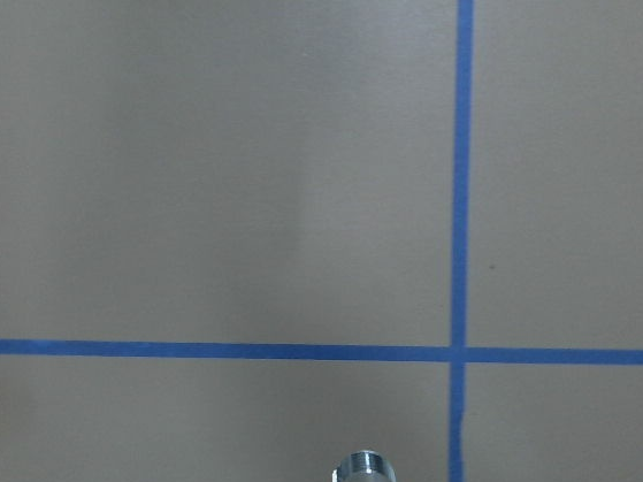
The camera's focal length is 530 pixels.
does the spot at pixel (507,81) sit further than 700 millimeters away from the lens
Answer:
no
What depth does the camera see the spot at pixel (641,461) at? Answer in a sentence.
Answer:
I'd estimate 340 millimeters.
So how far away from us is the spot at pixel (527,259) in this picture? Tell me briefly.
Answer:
Depth: 336 millimeters.
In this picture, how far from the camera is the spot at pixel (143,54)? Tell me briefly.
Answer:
Roughly 334 millimeters.
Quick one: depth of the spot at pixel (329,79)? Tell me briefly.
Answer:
Looks like 333 millimeters.
